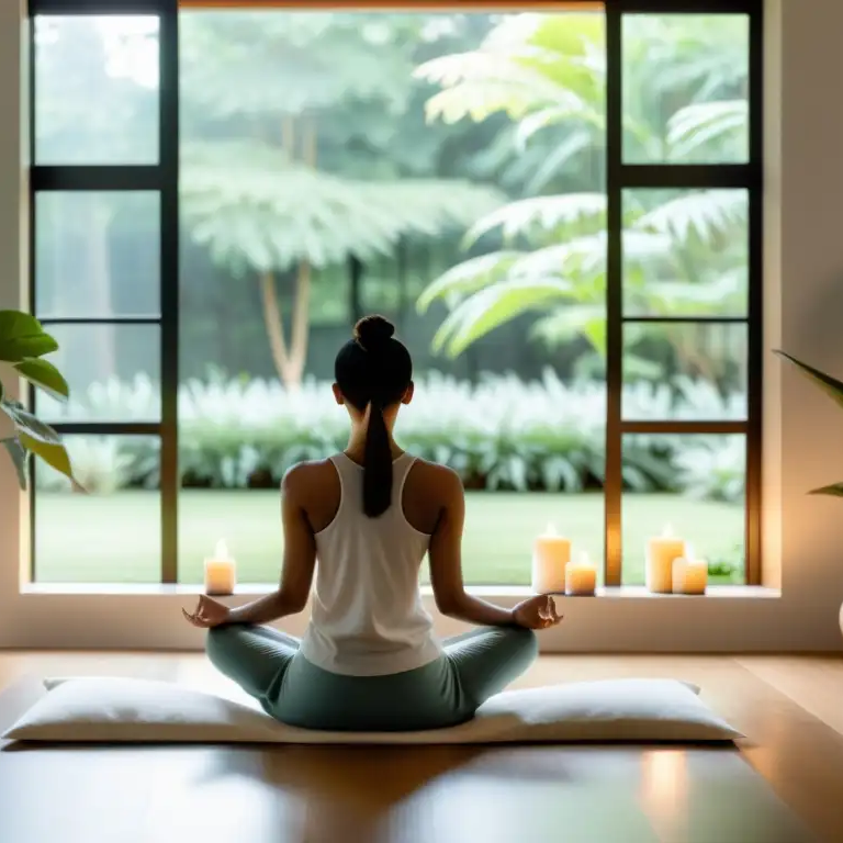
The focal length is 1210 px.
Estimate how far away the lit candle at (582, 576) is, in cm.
382.0
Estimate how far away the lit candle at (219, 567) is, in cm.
378.3
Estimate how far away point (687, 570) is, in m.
3.83
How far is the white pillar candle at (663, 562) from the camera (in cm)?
387.1
